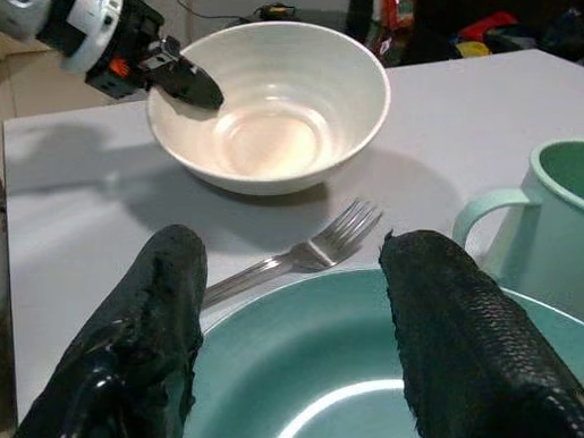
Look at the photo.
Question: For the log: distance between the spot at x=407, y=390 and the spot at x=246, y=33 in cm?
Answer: 32.7 cm

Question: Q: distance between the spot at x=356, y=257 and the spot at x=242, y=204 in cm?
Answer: 8.8 cm

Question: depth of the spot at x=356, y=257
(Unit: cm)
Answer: 28.5 cm

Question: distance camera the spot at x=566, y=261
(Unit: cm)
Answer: 23.2 cm

